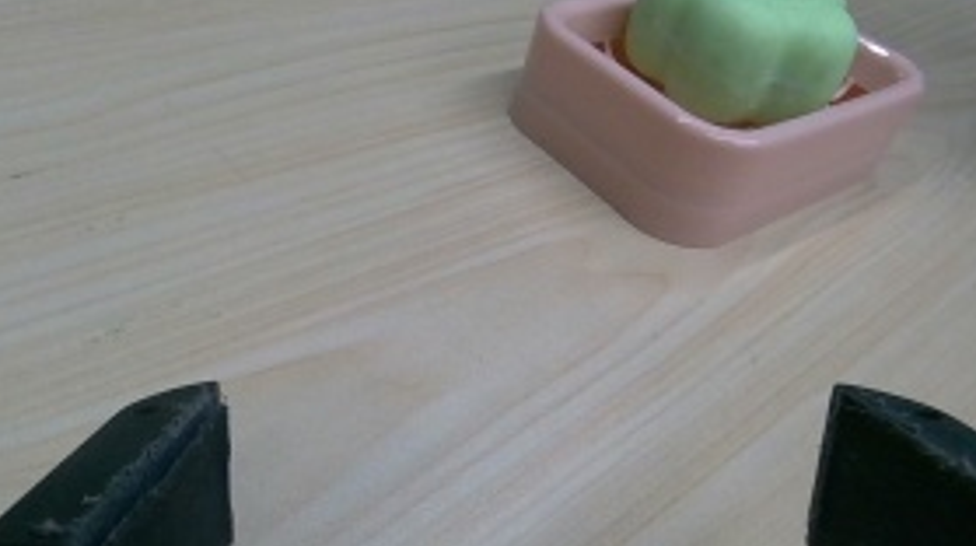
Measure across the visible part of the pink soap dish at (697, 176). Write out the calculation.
Real size ≈ 12.2 cm
Opposite edges: (517, 93), (874, 161)
Size in pixels = √((874 - 517)² + (161 - 93)²) = 363 px
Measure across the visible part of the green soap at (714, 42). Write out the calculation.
Real size ≈ 6.4 cm
Opposite edges: (627, 42), (855, 42)
Size in pixels = 855 - 627 = 228 px
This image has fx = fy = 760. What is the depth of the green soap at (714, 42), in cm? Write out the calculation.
Depth = focal length · real size / size in pixels = 760 · 6.4 / 228 = 21.3 cm
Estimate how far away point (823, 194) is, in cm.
24.7
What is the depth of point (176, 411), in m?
0.084
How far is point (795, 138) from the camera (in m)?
0.208
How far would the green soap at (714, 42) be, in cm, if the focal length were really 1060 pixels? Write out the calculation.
Depth = focal length · real size / size in pixels = 1060 · 6.4 / 228 = 29.8 cm
